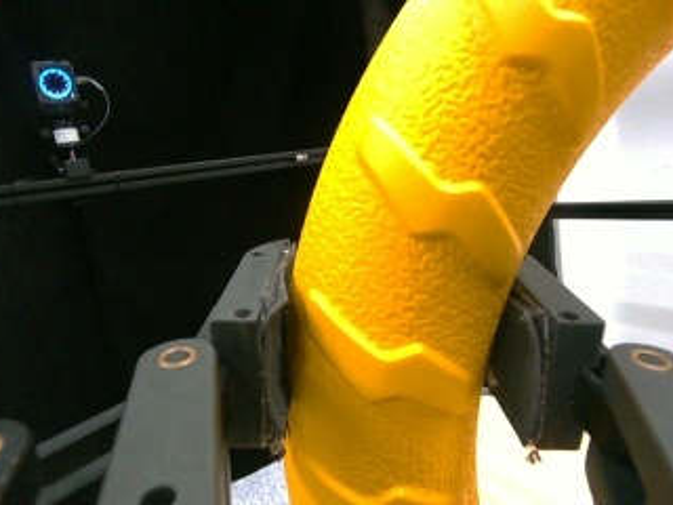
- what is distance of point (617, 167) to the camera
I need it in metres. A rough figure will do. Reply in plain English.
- Depth: 1.5 m.
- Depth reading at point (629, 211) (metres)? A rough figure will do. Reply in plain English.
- 1.0 m.
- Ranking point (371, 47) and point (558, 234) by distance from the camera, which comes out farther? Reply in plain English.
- Point (558, 234) is further away.
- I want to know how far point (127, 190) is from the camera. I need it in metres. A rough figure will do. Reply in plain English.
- That's 1.0 m.
